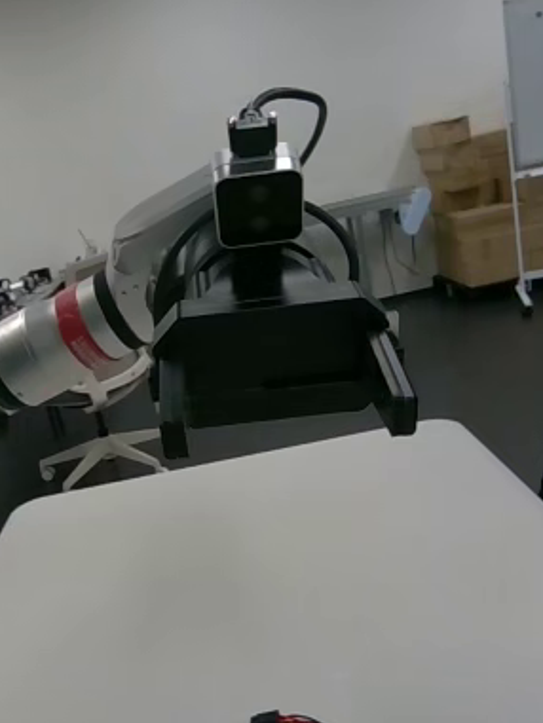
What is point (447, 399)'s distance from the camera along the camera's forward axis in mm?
3598

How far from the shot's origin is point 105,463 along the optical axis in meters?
3.36

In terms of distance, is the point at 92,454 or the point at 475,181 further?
the point at 475,181

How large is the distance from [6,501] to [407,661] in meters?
2.83

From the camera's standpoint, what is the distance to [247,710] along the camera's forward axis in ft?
2.09

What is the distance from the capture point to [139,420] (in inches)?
152.19

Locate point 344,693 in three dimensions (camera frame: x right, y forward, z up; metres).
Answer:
(0.064, 0.639, -0.290)

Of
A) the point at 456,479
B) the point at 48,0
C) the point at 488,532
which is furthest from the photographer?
the point at 48,0

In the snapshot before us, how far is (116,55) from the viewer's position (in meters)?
4.81

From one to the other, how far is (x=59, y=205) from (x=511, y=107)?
2.83 meters

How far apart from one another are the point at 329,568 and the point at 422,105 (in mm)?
4761

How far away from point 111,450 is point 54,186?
2404mm

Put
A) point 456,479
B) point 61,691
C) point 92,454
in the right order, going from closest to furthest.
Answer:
point 61,691
point 456,479
point 92,454

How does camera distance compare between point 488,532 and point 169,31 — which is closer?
point 488,532

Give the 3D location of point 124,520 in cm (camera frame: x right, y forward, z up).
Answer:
(-21.4, 106.1, -23.3)

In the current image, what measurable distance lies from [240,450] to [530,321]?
7.082ft

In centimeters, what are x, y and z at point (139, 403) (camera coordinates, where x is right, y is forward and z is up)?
(-74.1, 413.4, -23.5)

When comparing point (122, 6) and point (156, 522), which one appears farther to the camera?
point (122, 6)

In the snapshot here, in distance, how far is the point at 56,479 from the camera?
3322mm

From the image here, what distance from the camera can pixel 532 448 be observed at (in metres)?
2.96

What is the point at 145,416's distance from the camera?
391.1 cm

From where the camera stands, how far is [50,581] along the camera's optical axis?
92.5 centimetres

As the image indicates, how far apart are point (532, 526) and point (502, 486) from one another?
0.11 metres
